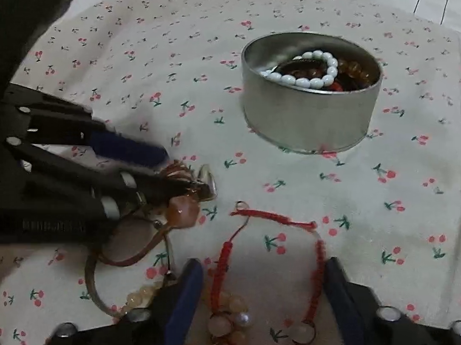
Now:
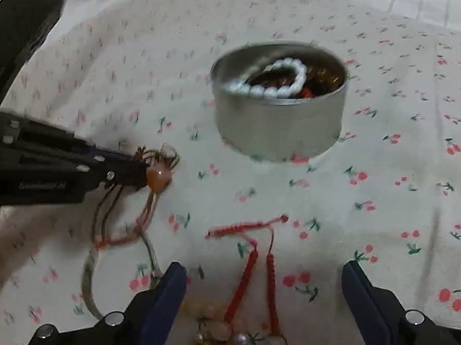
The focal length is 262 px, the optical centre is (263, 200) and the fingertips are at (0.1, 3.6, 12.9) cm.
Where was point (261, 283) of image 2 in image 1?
[288, 278]
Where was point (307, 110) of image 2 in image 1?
[338, 103]
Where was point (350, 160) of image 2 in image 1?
[378, 157]
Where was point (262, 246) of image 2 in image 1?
[290, 241]
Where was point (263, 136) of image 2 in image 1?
[292, 126]
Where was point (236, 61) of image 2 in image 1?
[267, 48]
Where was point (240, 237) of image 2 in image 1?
[267, 230]
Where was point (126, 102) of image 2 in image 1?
[145, 82]
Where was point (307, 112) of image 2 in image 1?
[338, 106]
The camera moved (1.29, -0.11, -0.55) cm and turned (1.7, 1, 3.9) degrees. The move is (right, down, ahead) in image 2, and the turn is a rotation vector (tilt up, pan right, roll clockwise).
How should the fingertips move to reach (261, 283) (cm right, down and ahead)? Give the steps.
In image 1: (288, 278)
Lens distortion: small
Without the rotation = (288, 278) rotated by (-1.7, -1, -3.9) degrees = (289, 285)
Parallax in x = 289 - 261 = 28 px
Pixels from centre = 289 - 263 = 26 px
Depth = (focal length · move right - pixels from centre · move ahead) / parallax = (262 · 1.29 - 26 · (-0.55)) / 28 = (337.98 - (-14.3)) / 28 = 352.28 / 28 = 12.6 cm
Right of the camera = (x - centre x) · depth / focal length = (261 - 263) · 12.6 / 262 = -0.1 cm
Down from the camera = (y - centre y) · depth / focal length = (283 - 200) · 12.6 / 262 = 4.0 cm
From the fingertips = (right, down, depth) - fingertips = (-0.1, 4.0, 12.6) - (0.1, 3.6, 12.9) = (-0.2, 0.4, -0.3) cm
Between the fingers? yes
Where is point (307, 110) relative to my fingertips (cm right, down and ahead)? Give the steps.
In image 1: (338, 103)
Lens distortion: too large to triangulate
Estimated depth ≈ 14.4 cm
Right of the camera ≈ 2.6 cm
Down from the camera ≈ -5.3 cm
From the fingertips = (right, down, depth) - fingertips = (2.6, -5.3, 14.4) - (0.1, 3.6, 12.9) = (2.5, -8.9, 1.5) cm
Between the fingers? no
